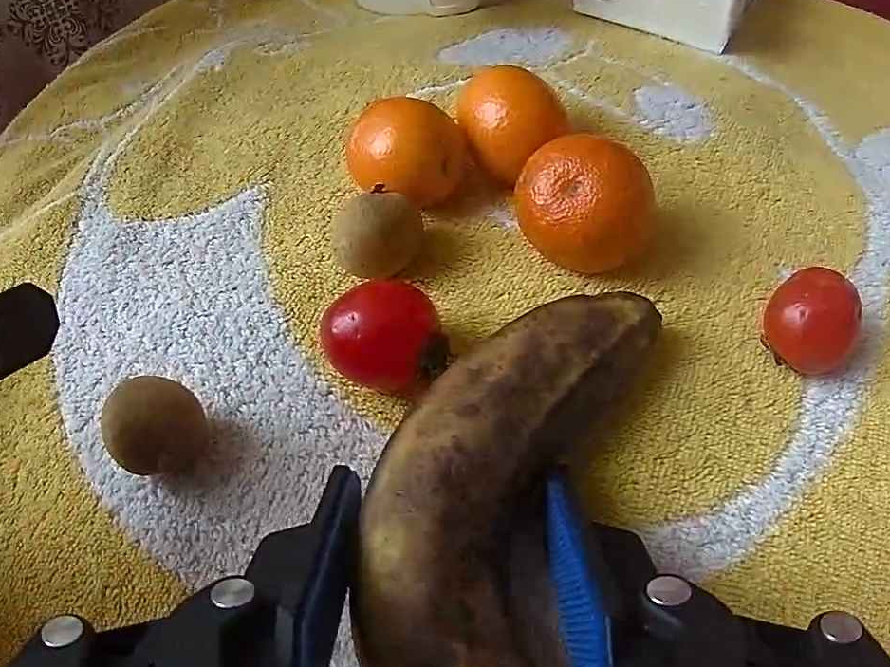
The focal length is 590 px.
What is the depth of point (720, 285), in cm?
16.3
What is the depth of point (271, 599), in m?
0.079
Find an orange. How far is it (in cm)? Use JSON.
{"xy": [585, 201], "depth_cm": 15.0}
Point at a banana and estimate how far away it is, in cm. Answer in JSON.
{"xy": [459, 646], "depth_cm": 8.9}
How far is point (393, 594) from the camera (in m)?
0.094
